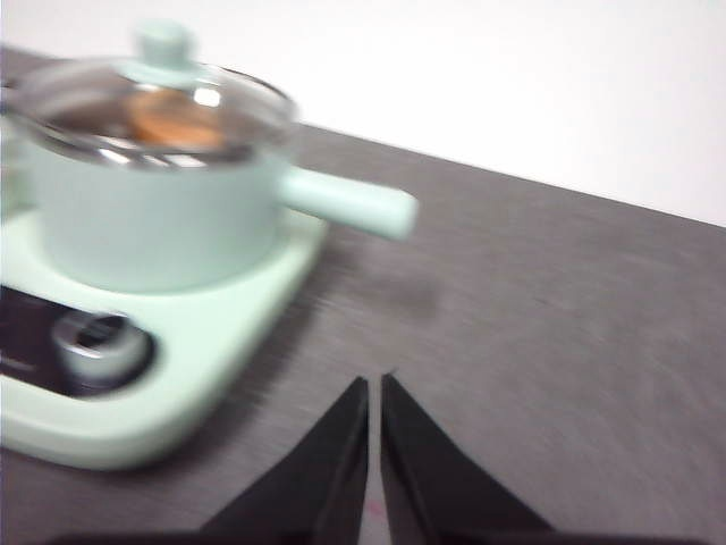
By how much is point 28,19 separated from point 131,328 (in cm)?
75.4

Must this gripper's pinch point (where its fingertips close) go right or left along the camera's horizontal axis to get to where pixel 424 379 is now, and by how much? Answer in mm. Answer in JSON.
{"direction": "right", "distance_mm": 35}

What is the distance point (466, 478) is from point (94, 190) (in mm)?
247

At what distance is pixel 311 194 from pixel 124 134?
0.408 feet

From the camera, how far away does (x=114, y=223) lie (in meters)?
0.268

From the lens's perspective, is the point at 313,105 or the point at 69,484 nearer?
the point at 69,484

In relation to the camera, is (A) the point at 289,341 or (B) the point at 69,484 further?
(A) the point at 289,341

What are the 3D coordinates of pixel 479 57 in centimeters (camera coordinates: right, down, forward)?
(13.4, -26.8, 64.4)

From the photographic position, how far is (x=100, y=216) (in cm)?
26.6

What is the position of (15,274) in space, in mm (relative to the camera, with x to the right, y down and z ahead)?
(-201, 2, 290)

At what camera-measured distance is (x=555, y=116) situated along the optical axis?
25.83 inches

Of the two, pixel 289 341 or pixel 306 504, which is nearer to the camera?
pixel 306 504

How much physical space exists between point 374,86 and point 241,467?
548mm

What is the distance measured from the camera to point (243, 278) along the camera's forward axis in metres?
0.322

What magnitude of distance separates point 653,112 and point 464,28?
0.253 meters

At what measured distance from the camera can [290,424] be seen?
0.305 metres

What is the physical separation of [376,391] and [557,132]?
480mm

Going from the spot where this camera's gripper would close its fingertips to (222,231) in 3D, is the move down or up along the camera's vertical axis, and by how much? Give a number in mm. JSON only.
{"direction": "up", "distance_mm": 52}

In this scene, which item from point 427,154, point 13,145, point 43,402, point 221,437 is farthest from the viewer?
point 427,154

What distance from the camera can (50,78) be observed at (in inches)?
11.75

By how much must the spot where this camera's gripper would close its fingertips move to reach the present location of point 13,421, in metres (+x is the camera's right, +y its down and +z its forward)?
(-0.155, 0.035, 0.096)

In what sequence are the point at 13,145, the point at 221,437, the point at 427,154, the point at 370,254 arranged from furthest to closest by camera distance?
the point at 427,154 → the point at 370,254 → the point at 13,145 → the point at 221,437

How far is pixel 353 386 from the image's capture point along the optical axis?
11.3 cm

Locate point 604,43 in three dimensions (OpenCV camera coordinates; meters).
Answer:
(0.273, -0.267, 0.605)

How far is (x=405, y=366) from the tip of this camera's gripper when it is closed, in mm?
242

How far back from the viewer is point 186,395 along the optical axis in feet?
0.794

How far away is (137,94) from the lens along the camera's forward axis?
320 mm
